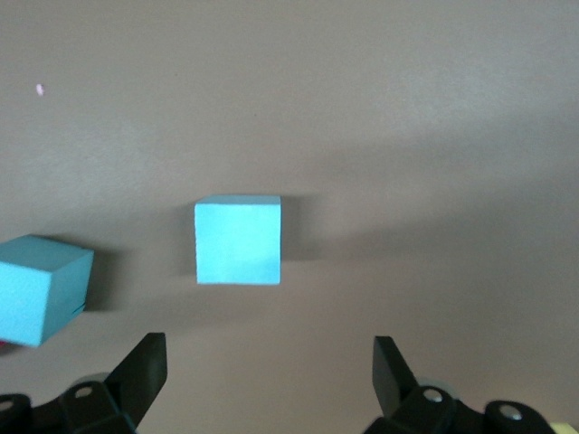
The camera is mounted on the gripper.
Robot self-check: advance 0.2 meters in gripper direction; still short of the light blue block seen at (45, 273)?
No.
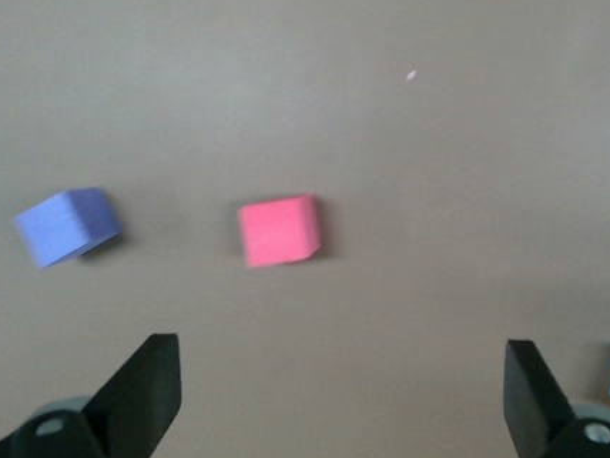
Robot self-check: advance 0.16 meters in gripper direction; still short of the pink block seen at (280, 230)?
Yes.
